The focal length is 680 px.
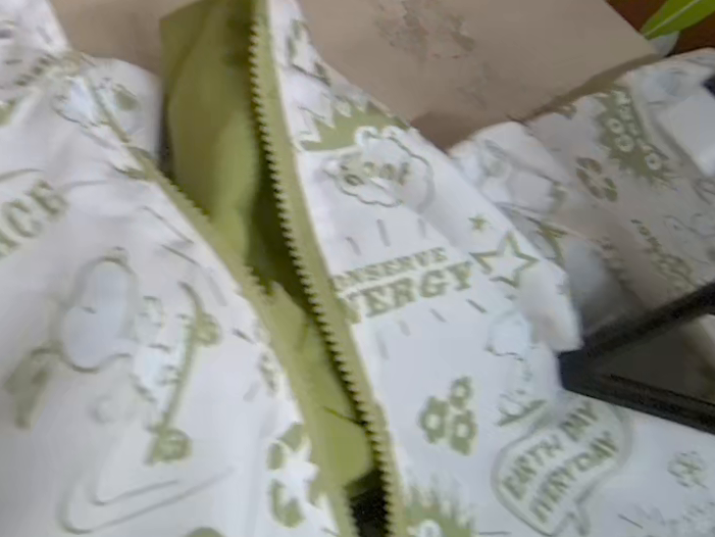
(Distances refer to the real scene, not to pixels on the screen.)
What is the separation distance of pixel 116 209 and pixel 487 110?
314 millimetres

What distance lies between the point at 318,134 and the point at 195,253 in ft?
0.259

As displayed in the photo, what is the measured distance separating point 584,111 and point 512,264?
163 millimetres

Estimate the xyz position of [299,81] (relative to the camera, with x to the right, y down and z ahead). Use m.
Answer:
(-0.022, -0.063, 0.252)

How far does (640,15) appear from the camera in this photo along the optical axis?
67.7 cm

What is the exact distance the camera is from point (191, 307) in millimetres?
186

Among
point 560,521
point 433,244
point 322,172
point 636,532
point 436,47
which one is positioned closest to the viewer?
point 322,172

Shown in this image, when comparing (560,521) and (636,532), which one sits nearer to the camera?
(560,521)

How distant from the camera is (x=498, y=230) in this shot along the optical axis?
317mm

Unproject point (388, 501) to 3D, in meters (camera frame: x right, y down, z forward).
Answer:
(0.007, 0.074, 0.255)

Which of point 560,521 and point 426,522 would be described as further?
point 560,521

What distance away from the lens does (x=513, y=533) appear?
0.299 meters

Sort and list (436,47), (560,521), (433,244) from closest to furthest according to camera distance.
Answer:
(433,244)
(560,521)
(436,47)

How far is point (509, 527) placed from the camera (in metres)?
0.299

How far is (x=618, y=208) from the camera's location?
1.381 feet

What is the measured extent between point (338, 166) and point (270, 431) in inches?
4.27

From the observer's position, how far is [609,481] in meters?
0.339

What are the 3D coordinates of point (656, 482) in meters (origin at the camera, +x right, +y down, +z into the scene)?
(0.115, 0.083, 0.352)

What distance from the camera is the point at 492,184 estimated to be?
14.98 inches

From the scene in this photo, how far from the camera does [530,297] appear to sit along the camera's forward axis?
327 millimetres

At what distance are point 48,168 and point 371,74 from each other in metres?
0.271

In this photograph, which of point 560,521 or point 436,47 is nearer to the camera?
point 560,521

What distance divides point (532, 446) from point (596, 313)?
9.2 centimetres
